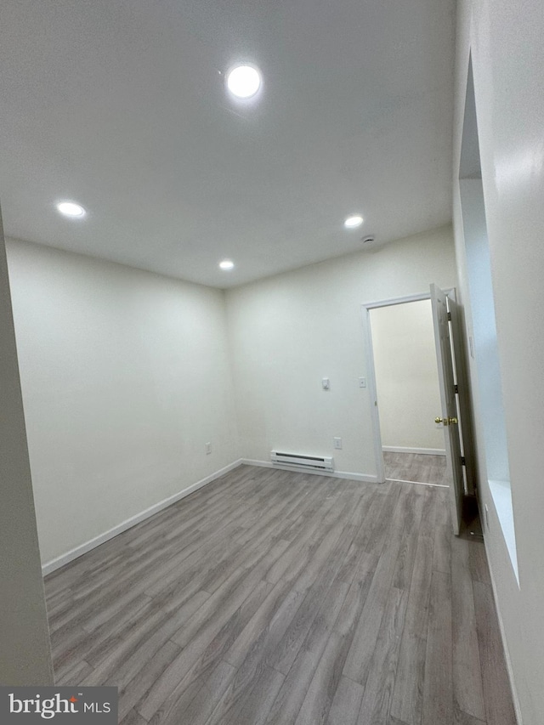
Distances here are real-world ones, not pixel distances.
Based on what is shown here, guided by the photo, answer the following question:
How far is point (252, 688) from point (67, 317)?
9.14ft

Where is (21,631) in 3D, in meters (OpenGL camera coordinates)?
(-0.51, -0.55, -0.57)

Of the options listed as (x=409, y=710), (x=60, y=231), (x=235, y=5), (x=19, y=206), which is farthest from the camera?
(x=60, y=231)

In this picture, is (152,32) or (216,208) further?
(216,208)

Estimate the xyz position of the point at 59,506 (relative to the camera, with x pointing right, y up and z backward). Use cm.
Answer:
(-174, -118, -229)

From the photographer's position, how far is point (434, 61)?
1.15 m

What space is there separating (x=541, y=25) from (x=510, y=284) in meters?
0.45

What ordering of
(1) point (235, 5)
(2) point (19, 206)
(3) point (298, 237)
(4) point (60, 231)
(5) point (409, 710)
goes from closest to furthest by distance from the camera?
(1) point (235, 5) < (5) point (409, 710) < (2) point (19, 206) < (4) point (60, 231) < (3) point (298, 237)

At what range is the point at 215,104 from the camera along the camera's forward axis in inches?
49.2

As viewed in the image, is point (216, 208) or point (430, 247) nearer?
point (216, 208)

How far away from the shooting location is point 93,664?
1.41 m

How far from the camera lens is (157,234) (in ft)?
7.73

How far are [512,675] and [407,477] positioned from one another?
7.33 ft

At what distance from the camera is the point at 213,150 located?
1.50 m

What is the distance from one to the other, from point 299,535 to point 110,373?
7.48 feet

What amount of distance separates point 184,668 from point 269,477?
7.63 feet

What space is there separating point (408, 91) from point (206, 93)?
910mm

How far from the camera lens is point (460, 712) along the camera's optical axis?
1.09m

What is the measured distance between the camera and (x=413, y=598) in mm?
1621

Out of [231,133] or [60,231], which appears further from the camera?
[60,231]

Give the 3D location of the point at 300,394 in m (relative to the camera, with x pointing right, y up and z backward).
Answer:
(0.38, -0.43, -3.68)

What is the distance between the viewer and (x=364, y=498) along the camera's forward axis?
2852mm

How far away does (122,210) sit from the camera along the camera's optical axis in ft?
6.51
